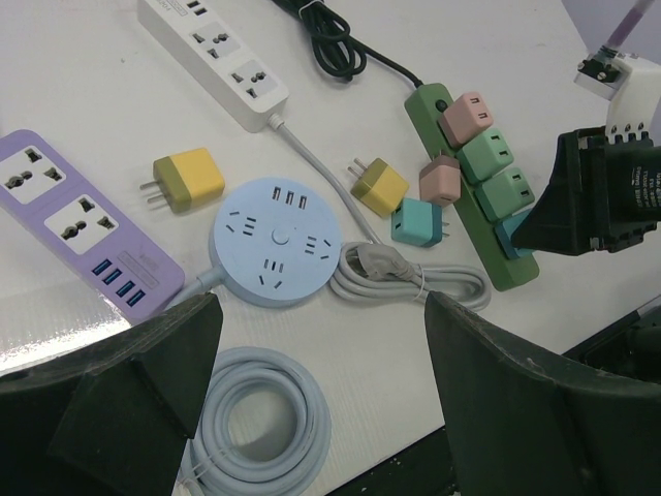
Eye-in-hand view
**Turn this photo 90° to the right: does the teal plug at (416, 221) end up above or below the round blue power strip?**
Below.

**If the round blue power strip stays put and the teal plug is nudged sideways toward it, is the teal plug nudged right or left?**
Left.

